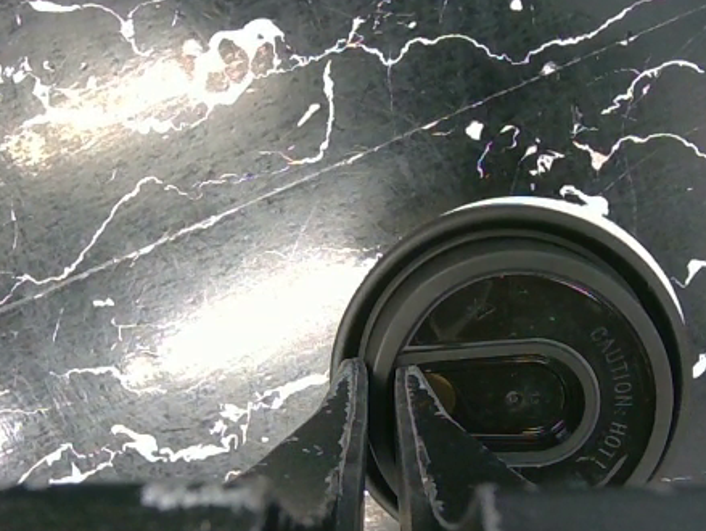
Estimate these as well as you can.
Operator: Tell me the distance from the viewpoint to point (232,407).
A. 170 millimeters B. 414 millimeters C. 265 millimeters
Robot: C. 265 millimeters
Operator: I want to know how far point (32,205) is from the camera.
A. 910 millimeters B. 491 millimeters C. 265 millimeters
Robot: C. 265 millimeters
Operator: From point (299,86), how far is point (39,372)?
A. 91 millimeters B. 28 millimeters C. 50 millimeters D. 163 millimeters
Robot: D. 163 millimeters
Operator: Let me know the depth of point (579,61).
A. 239 millimeters B. 154 millimeters C. 100 millimeters
Robot: A. 239 millimeters
Operator: Less than 130 millimeters from the camera: is that where point (39,372) is?
A. No B. Yes
Robot: A. No
